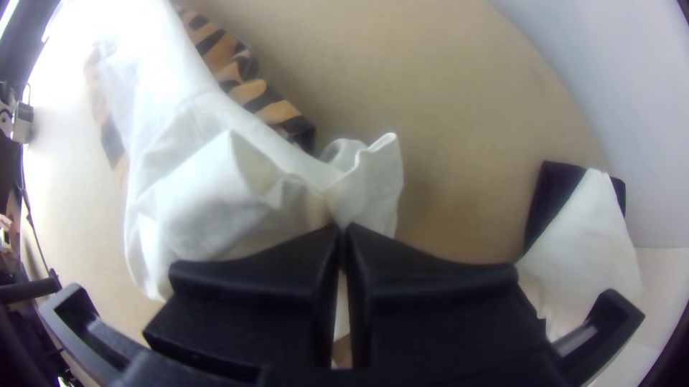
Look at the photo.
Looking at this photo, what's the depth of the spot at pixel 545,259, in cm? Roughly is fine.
I'd say 14 cm.

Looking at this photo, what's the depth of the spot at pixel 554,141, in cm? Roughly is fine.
I'd say 19 cm.

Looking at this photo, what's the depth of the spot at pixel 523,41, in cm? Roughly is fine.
I'd say 21 cm.

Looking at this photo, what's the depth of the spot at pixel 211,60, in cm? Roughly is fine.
I'd say 17 cm.

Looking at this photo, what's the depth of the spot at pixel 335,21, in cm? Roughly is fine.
I'd say 19 cm.

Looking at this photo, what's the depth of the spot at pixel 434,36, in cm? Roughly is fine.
I'd say 20 cm.

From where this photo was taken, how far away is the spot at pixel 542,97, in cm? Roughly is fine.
The spot at pixel 542,97 sits about 20 cm away.

